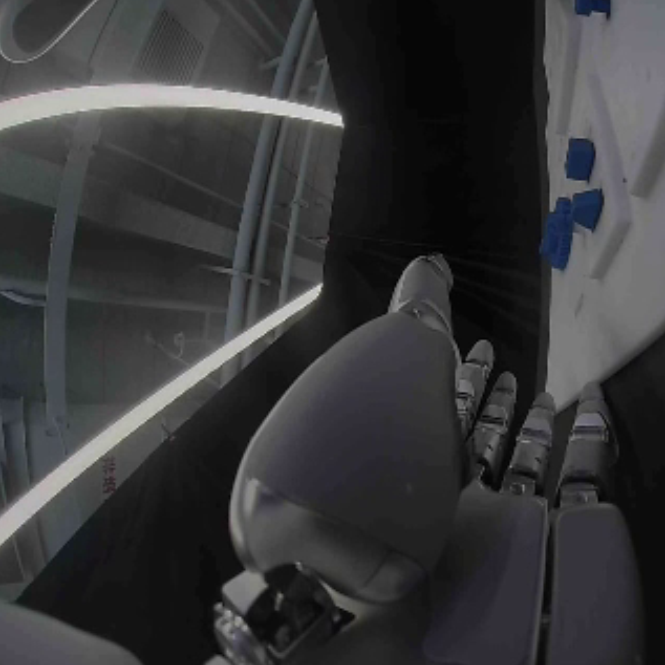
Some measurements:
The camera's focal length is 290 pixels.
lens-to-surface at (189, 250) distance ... 2.45 m.
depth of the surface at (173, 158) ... 2.06 m.
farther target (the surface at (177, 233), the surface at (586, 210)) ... The surface at (177, 233).
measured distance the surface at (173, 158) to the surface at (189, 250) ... 0.67 m.
